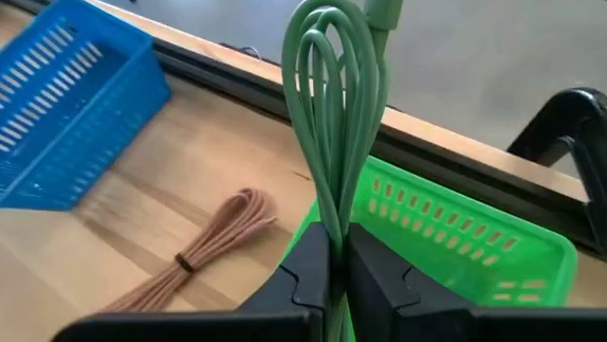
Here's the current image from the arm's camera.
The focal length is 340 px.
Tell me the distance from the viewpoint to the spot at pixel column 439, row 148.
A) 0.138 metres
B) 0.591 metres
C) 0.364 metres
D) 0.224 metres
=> D) 0.224 metres
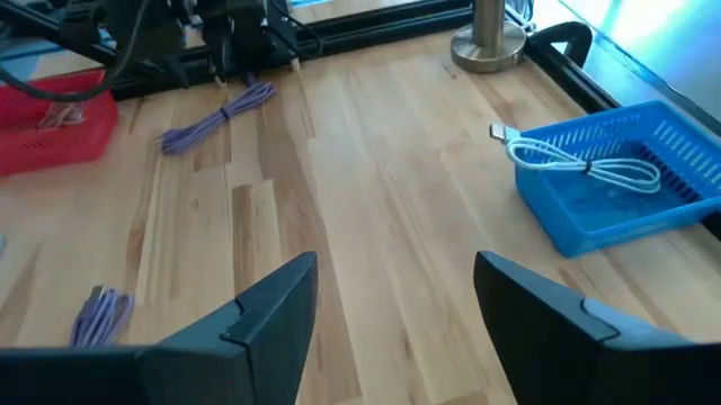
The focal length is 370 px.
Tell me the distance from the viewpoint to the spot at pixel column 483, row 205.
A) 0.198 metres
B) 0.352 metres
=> B) 0.352 metres
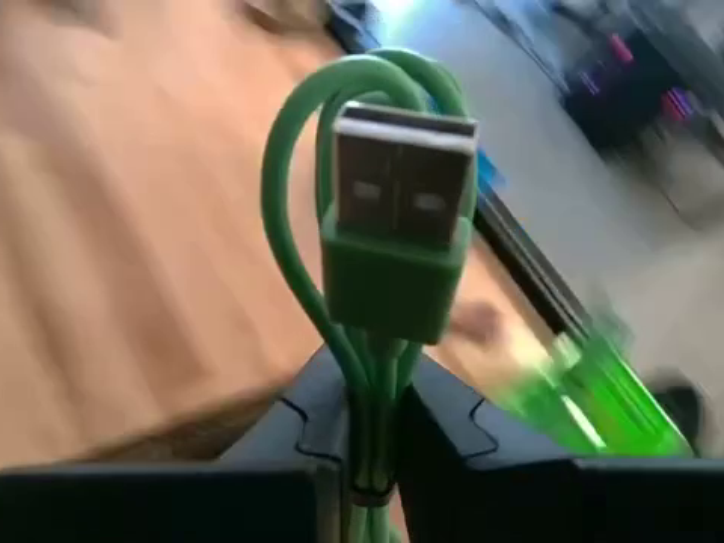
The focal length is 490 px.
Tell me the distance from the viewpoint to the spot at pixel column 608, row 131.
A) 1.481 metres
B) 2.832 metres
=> B) 2.832 metres
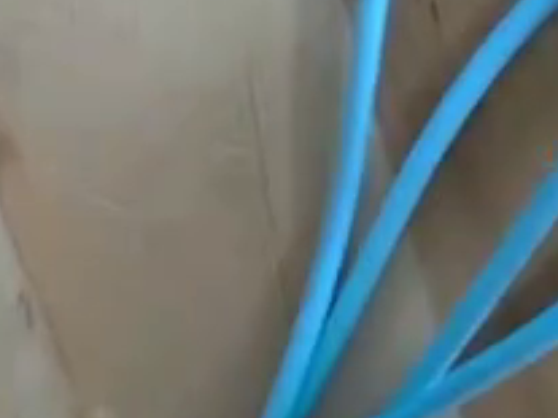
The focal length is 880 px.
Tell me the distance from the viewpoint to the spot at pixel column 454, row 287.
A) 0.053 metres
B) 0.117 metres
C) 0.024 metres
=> B) 0.117 metres
